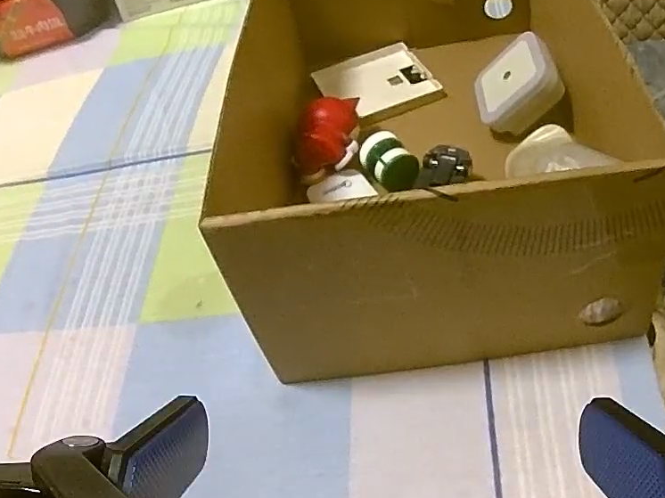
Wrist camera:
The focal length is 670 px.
In a per-half count of items, which half's total, left or right, does the square white container at (517,90) add to?

Right

To find the cardboard box at (441,273) in a copy of this photo rotated 180 degrees, should you look on the right or left?

Left

With x increasing rightward, is the step dx from the cardboard box at (441,273) to the image centre positive?

No

If you rotated this photo by 180 degrees, would the flat white card at (379,78) be the higher of the two, compared with the green-and-white bottle at (388,161)?

No

